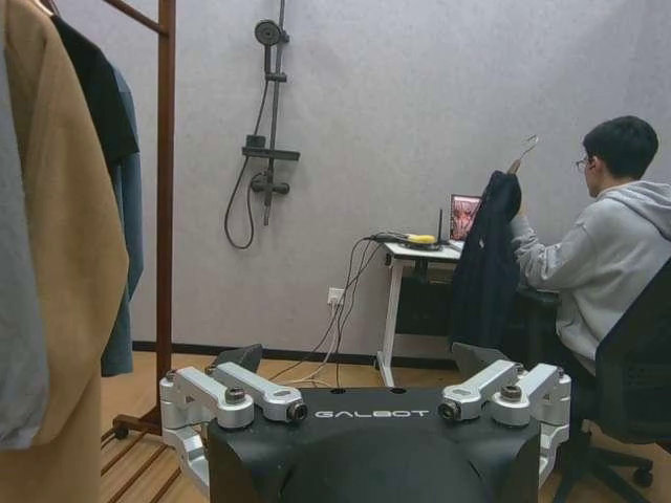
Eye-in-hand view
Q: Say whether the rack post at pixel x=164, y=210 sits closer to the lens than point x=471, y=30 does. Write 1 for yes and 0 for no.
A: 1
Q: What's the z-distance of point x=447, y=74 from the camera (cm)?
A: Around 209.1 cm.
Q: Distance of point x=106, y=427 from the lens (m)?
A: Around 1.592 m.
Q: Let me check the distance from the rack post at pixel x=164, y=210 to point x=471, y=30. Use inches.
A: Around 68.3 in.
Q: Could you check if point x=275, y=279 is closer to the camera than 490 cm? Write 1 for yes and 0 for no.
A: 1
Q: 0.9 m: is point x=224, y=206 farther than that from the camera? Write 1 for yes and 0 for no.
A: 1
